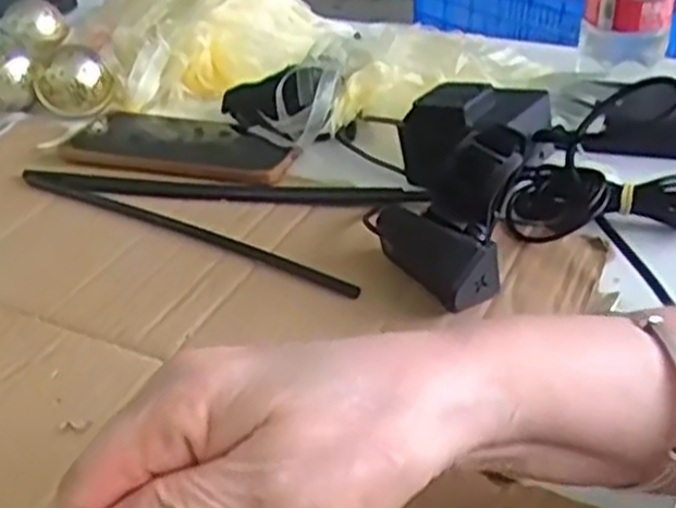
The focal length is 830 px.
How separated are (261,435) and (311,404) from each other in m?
0.014

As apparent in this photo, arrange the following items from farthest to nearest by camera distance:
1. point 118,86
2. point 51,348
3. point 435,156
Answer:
point 118,86 > point 435,156 > point 51,348

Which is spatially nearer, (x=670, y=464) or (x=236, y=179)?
(x=670, y=464)

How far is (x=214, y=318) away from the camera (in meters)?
0.462

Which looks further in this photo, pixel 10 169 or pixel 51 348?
pixel 10 169

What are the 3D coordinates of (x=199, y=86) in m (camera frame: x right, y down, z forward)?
(-0.117, -0.141, 0.703)

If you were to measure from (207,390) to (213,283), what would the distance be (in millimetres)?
276

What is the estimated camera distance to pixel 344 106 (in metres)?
0.592

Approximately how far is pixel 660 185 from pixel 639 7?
17.4cm

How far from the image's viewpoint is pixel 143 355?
0.438 metres

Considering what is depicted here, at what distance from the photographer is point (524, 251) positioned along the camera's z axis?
1.580 feet

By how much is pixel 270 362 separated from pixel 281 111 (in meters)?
0.436

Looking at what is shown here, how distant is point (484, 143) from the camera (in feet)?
1.460

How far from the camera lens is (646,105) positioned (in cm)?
54.8

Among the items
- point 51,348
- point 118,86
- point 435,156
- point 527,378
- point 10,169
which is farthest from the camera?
point 118,86

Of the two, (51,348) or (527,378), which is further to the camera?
(51,348)

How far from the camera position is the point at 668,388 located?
0.254m

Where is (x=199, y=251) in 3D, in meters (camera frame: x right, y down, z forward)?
(-0.084, -0.002, 0.507)

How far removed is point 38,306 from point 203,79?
0.287 metres

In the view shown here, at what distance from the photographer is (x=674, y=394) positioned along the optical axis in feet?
0.832

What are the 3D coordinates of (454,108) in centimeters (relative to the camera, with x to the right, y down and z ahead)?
(7.3, -9.1, 52.0)

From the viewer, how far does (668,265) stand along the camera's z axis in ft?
1.653

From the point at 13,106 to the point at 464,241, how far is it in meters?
0.444
